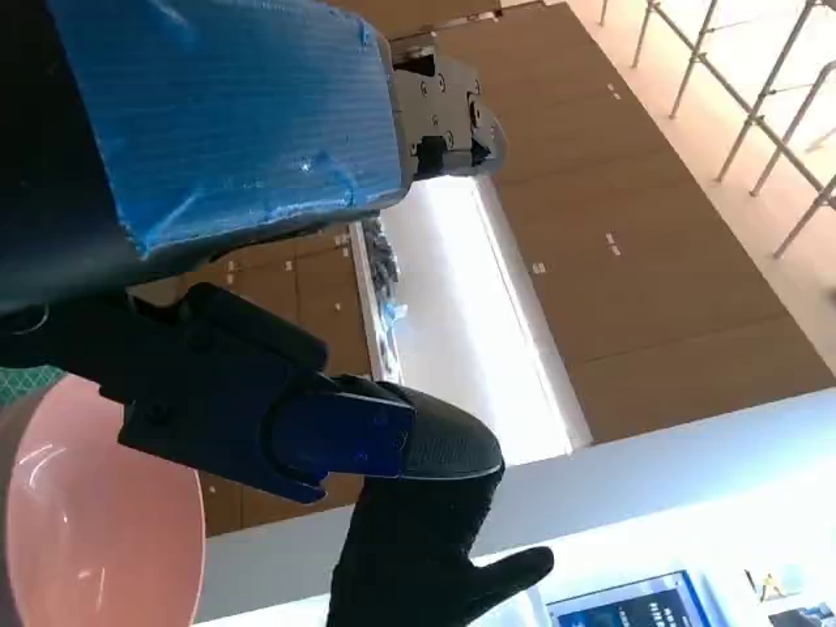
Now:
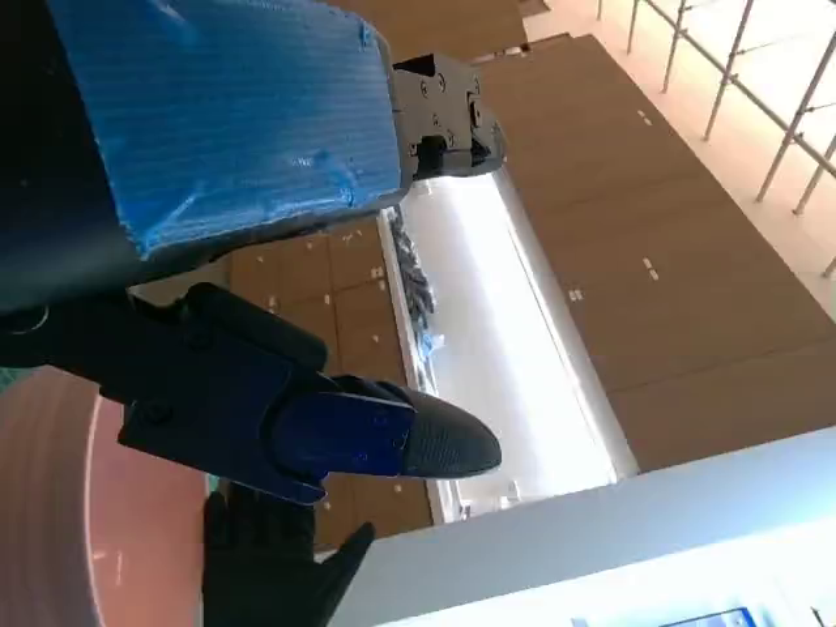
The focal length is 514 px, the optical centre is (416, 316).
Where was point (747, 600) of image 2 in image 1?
[687, 562]
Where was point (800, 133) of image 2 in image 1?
[761, 116]
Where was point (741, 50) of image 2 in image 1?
[711, 28]
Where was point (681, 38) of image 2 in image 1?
[653, 12]
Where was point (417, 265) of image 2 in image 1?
[382, 233]
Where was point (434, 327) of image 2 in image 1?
[397, 296]
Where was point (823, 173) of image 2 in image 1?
[780, 156]
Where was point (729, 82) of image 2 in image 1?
[698, 60]
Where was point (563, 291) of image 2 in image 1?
[526, 263]
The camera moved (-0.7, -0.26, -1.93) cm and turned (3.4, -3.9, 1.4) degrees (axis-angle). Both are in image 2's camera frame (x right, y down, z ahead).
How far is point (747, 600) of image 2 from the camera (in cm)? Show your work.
In image 1: (687, 562)
Lens distortion: small
Without the rotation = (687, 562) rotated by (-3.4, 3.9, -1.4) degrees = (750, 604)
Disparity in y = 604 − 600 = 4 px, too small to triangulate
Estimated depth ≈ 95.5 cm
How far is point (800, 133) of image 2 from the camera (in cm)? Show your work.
In image 1: (761, 116)
Lens distortion: small
Without the rotation = (761, 116) rotated by (-3.4, 3.9, -1.4) degrees = (801, 133)
Disparity in x = 801 − 800 = 1 px, too small to triangulate
Estimated depth ≈ 253.4 cm
